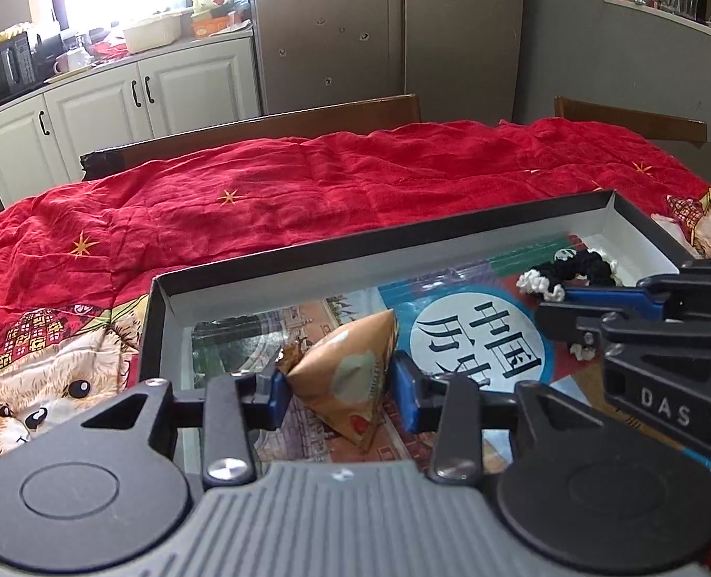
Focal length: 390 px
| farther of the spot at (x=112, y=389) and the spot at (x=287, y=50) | spot at (x=287, y=50) |
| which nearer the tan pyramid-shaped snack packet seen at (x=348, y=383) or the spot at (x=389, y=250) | tan pyramid-shaped snack packet seen at (x=348, y=383) |
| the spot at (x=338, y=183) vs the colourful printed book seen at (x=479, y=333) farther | spot at (x=338, y=183) |
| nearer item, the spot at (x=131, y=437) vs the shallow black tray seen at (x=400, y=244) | spot at (x=131, y=437) |
